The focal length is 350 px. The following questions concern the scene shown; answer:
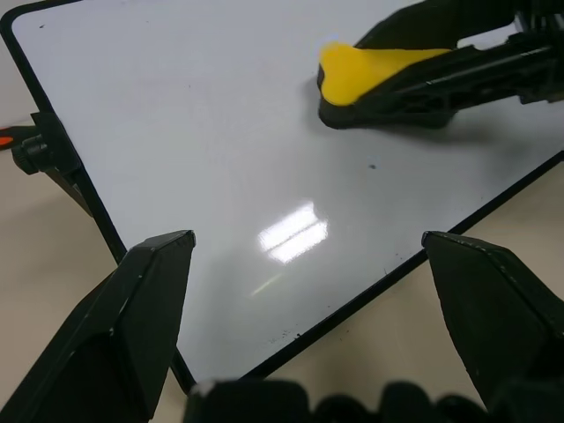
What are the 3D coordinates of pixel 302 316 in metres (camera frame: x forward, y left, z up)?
(0.130, -0.008, -0.039)

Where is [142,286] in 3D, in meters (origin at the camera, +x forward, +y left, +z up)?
(0.067, 0.027, -0.014)

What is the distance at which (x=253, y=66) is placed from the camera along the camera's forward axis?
17.7cm

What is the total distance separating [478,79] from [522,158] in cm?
6.7

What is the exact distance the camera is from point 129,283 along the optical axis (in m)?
0.066

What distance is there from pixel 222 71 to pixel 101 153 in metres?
0.070

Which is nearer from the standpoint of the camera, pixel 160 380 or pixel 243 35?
pixel 160 380

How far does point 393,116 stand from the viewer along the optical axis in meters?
0.150

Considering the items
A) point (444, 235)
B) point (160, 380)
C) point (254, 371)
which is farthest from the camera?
point (254, 371)

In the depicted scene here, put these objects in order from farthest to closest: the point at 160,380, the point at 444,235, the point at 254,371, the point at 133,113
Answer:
the point at 133,113, the point at 254,371, the point at 444,235, the point at 160,380

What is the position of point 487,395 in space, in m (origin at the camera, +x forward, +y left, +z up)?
(0.073, -0.044, -0.039)

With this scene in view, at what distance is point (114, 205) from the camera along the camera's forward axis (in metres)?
0.136

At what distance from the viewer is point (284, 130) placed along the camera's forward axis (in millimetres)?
165

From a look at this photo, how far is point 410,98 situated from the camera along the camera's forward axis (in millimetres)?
140

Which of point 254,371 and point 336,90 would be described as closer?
point 254,371

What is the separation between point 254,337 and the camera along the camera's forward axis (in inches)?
4.88

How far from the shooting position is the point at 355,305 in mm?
134

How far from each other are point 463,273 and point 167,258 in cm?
7.0

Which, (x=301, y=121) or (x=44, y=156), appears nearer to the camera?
(x=44, y=156)

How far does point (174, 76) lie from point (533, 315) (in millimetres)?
165

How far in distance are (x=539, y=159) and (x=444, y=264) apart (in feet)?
0.414

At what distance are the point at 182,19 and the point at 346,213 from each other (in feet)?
0.438

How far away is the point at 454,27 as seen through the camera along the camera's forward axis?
15.4cm
